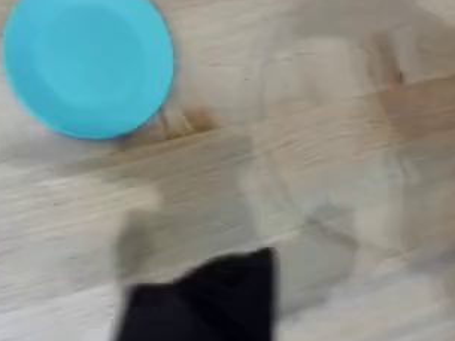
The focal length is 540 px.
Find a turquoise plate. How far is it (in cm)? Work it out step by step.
Pixel: (87, 43)
Endpoints: (3, 55), (172, 55)
Size in the image = 172 − 3 = 169 px
True size ≈ 11.3 cm
Depth = focal length × true size / size in the image = 540 × 11.3 / 169 = 36.1 cm
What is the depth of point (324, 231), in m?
0.44
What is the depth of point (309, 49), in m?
0.43
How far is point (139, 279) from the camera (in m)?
0.40
